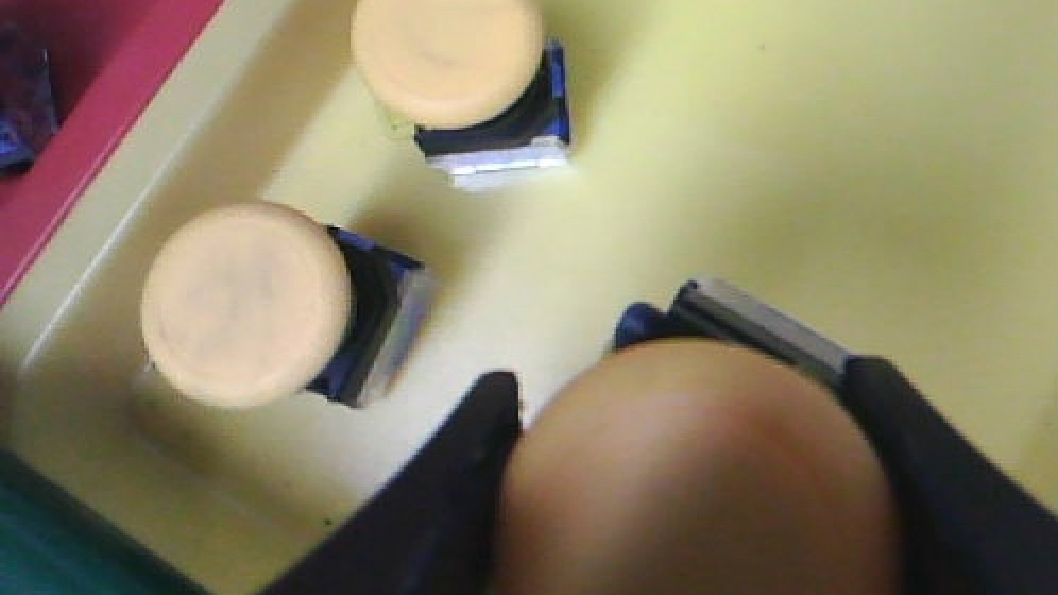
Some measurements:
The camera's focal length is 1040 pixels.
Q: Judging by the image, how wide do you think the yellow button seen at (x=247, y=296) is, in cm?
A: 3.9 centimeters
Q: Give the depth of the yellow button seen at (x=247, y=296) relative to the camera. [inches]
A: 7.9 inches
